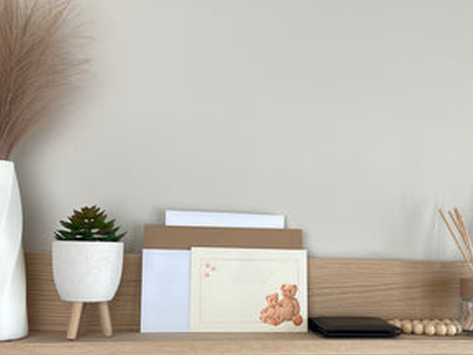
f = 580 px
Quick question, how long is the cream envelope at pixel 247,290? No need to be exact. Tell me briefly. -> Physically, the cream envelope at pixel 247,290 is about 17 cm in length.
Compute the real length of the white envelope at pixel 223,220. No need to be exact. Tell me briefly. -> Along its longest axis, the white envelope at pixel 223,220 measures 18 cm.
What depth would a depth sensor at the camera report for the wooden bead garland? No need to be exact. Tell me briefly. -> The distance between the lens and the wooden bead garland is 88 cm.
